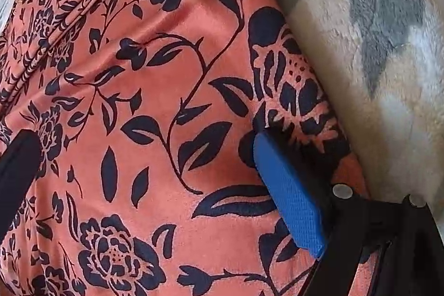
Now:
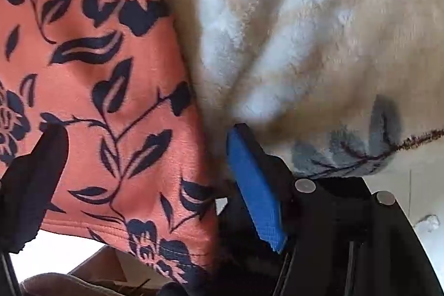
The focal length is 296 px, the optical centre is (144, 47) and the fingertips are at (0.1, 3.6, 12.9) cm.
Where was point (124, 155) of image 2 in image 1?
out of view
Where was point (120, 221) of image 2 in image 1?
out of view
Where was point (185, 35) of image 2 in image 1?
[369, 168]
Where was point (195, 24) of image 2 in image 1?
[379, 152]
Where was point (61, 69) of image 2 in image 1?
[210, 222]
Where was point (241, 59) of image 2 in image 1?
[436, 178]
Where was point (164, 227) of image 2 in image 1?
out of view
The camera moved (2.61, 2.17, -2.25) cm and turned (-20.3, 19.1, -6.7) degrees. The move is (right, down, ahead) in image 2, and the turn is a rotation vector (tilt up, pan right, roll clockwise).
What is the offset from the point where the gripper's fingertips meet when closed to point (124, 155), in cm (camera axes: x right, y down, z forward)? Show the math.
Same point in image 1: out of view, so can't triangulate
Estimated depth: about 14.0 cm
Right of the camera: about -1.0 cm
Down from the camera: about 5.4 cm
Offset = (right, down, depth) - fingertips = (-1.0, 5.4, 14.0) - (0.1, 3.6, 12.9) = (-1.1, 1.8, 1.1) cm
Is that point where the fingertips would close? no
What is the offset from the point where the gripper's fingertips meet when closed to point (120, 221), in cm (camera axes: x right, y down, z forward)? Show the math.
Same point in image 1: out of view, so can't triangulate
Estimated depth: about 14.8 cm
Right of the camera: about -1.4 cm
Down from the camera: about 10.0 cm
Offset = (right, down, depth) - fingertips = (-1.4, 10.0, 14.8) - (0.1, 3.6, 12.9) = (-1.5, 6.4, 1.9) cm
Is that point where the fingertips would close? no
